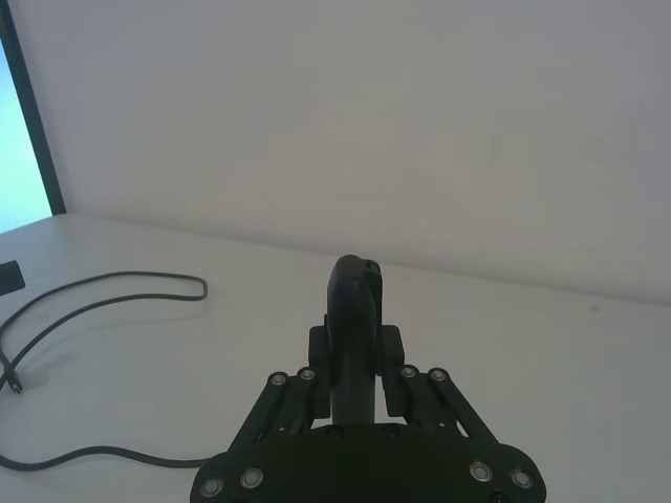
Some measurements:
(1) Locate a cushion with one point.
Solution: Not in frame.
